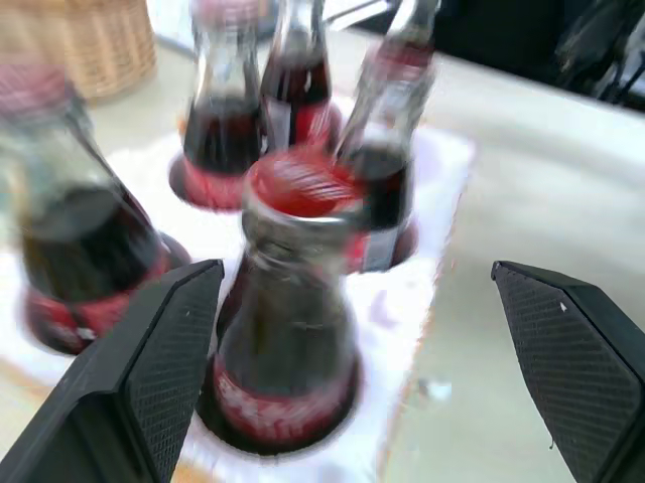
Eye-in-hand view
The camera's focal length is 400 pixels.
Along the camera's viewing axis, pixel [310, 295] is 108 millimeters out.
Comparing pixel [411, 56] with pixel [601, 456], the nearer to the camera is pixel [601, 456].
Depth-wise, of pixel [197, 380] and pixel [113, 205], the nearer is pixel [197, 380].
The vector from pixel [411, 56] to pixel [85, 136] has a length of 123 millimeters.
